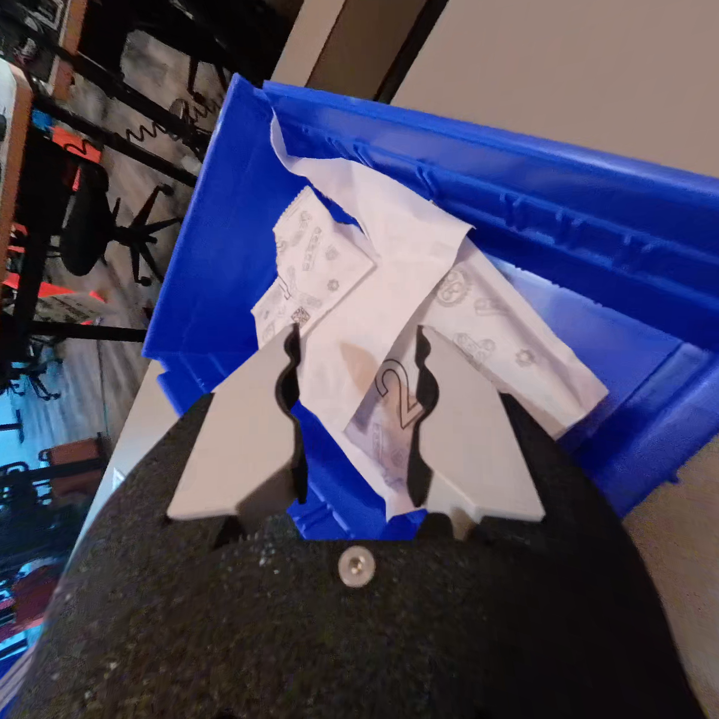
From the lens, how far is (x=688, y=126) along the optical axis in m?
0.148

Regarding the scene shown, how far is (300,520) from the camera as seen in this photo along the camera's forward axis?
0.181 metres

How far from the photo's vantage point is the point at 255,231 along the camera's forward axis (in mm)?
249

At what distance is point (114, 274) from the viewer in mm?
2507

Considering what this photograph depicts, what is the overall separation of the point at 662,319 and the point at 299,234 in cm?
20.0

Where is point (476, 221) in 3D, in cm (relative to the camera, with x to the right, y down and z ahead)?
(6.1, -7.2, 15.8)

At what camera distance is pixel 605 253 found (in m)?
0.118

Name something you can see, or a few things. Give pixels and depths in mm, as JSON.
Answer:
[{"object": "blue bin", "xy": [583, 218], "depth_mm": 106}]

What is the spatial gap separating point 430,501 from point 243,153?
0.808ft

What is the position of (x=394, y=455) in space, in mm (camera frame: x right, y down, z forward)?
(21, 59, 184)

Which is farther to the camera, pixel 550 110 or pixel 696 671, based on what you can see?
pixel 550 110

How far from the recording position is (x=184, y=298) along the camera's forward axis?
0.244m

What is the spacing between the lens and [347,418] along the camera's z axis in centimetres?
17.9

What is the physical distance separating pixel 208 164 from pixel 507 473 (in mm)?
246

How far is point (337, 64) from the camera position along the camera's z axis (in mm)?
277

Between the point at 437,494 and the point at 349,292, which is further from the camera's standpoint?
the point at 349,292

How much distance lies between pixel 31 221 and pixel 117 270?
5.236 feet

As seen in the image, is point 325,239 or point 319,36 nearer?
point 325,239
